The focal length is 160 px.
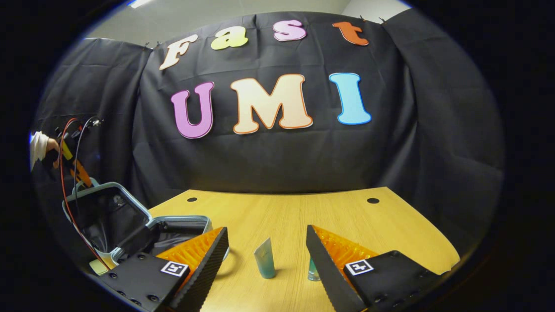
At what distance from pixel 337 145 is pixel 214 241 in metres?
0.693

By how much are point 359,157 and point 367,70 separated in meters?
0.538

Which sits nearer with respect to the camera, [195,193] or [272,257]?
[272,257]

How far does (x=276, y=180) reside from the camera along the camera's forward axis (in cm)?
75.9

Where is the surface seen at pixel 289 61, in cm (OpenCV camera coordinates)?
(7.4, -56.7, 70.9)

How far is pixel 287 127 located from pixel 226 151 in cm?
32.3

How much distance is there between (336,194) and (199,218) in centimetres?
59.3

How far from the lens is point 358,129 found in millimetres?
679

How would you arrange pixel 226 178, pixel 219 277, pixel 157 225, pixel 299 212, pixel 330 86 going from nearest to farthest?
pixel 219 277 → pixel 157 225 → pixel 299 212 → pixel 330 86 → pixel 226 178

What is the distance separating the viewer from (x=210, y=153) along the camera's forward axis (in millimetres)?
769

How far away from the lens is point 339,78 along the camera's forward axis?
670 millimetres

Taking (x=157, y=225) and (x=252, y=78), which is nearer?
(x=157, y=225)

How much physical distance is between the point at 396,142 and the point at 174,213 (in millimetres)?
1131

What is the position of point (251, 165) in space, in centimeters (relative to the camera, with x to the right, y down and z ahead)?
(-12.6, 5.0, 75.9)

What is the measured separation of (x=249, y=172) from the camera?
766 mm

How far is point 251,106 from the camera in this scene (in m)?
0.722

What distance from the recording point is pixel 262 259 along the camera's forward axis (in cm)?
23.5

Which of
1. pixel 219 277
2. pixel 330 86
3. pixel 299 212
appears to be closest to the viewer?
pixel 219 277

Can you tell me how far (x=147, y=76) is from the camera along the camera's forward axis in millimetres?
796

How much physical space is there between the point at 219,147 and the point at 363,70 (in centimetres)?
89.3

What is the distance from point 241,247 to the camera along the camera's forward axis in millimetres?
372

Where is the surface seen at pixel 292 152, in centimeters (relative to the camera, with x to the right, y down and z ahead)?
(6.9, -2.0, 72.9)
